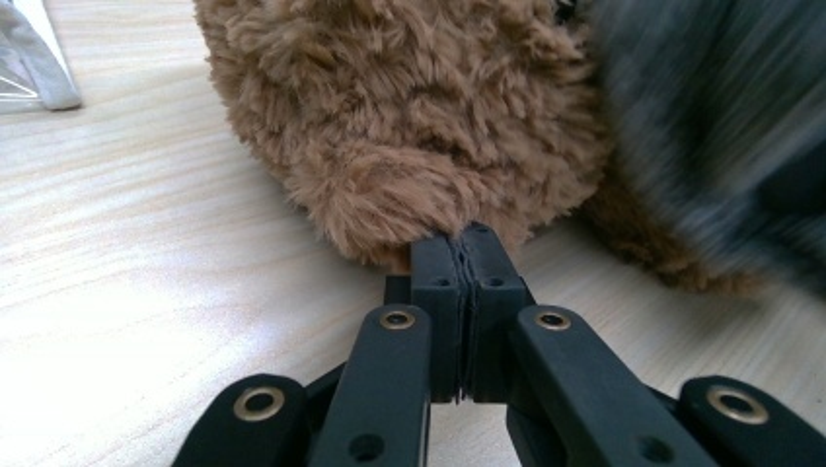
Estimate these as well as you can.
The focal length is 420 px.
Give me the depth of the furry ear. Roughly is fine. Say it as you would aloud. nine centimetres
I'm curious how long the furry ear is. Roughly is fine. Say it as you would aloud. five centimetres
